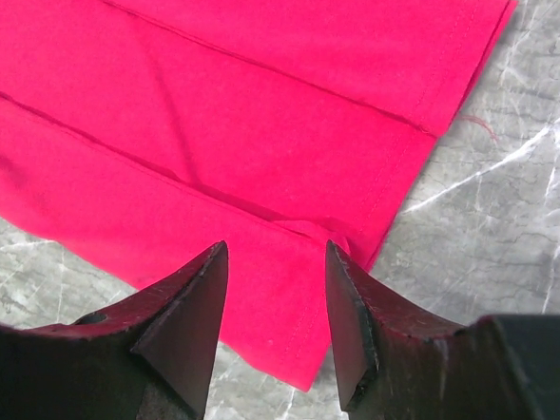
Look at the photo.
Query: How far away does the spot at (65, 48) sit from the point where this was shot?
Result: Approximately 0.252 m.
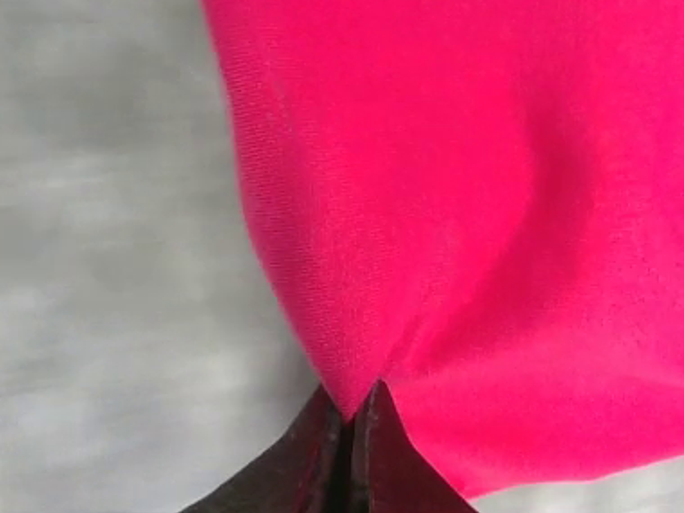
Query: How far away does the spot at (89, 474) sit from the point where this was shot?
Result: Approximately 0.183 m.
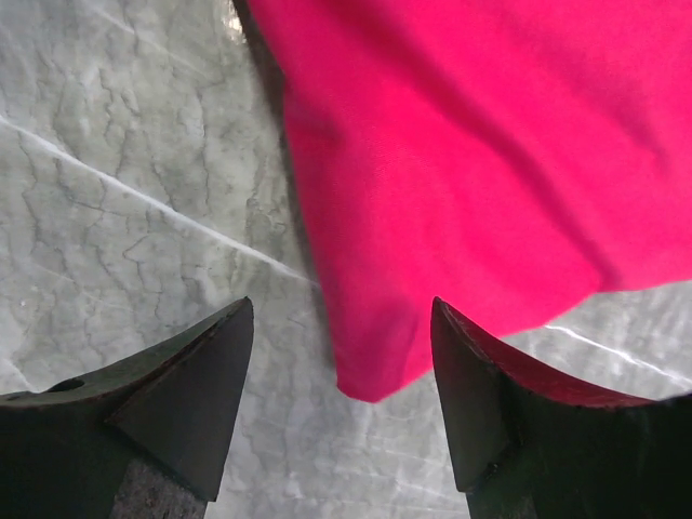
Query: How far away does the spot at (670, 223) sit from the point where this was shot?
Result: Approximately 0.200 m.
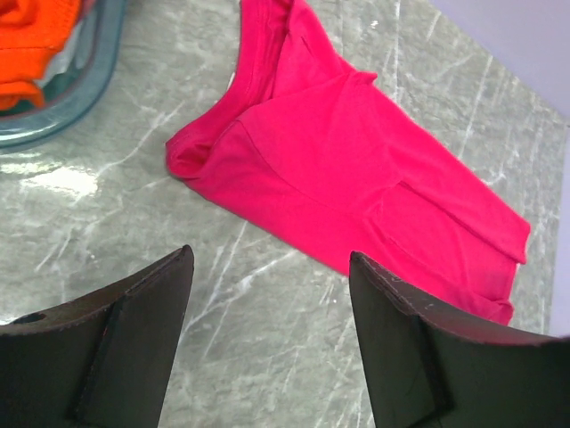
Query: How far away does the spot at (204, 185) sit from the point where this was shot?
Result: Approximately 0.325 m.
